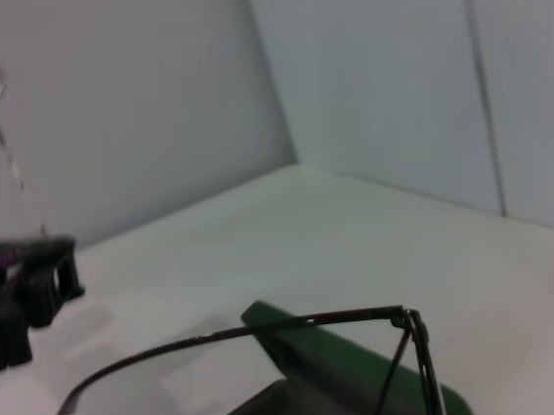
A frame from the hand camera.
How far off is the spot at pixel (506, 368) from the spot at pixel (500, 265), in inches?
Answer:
5.4 in.
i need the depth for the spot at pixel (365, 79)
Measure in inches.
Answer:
27.2 in.
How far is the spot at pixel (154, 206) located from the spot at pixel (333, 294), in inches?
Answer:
15.0 in.
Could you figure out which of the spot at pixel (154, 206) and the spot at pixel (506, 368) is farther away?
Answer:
The spot at pixel (154, 206).
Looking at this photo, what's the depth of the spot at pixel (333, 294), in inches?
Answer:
20.9 in.
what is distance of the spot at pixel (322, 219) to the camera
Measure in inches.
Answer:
27.3 in.
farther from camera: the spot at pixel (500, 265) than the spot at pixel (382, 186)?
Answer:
No.
